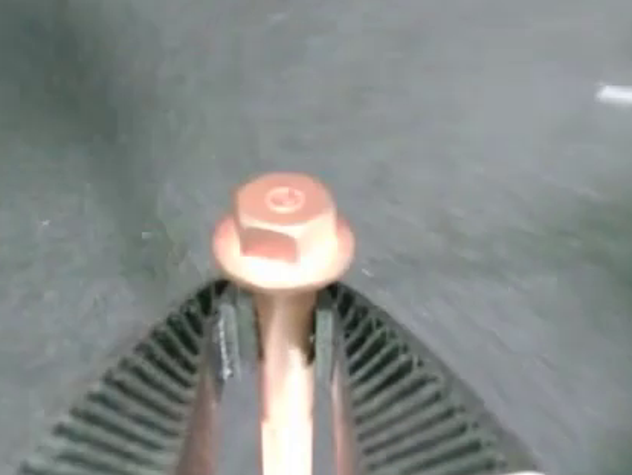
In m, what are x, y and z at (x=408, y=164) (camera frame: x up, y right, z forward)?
(0.018, 0.022, 0.167)

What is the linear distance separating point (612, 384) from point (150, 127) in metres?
0.140

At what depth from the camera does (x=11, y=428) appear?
0.672ft

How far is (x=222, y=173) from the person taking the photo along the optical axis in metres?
0.170

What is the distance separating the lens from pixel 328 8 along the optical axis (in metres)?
0.152

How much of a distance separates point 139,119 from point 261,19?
3.8cm

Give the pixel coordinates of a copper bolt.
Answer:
(284, 242)

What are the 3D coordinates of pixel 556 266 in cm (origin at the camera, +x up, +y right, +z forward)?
(-0.7, 6.2, 17.6)

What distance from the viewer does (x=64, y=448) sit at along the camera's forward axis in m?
0.088

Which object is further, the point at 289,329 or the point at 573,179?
the point at 573,179

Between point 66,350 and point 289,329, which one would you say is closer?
point 289,329

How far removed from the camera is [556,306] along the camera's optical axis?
18.0 cm

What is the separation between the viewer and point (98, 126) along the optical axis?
0.167m

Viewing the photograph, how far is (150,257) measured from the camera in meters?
0.181

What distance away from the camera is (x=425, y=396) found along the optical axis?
98 millimetres

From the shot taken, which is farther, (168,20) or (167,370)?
(168,20)

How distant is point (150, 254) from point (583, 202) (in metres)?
0.110

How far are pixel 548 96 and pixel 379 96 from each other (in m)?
0.039
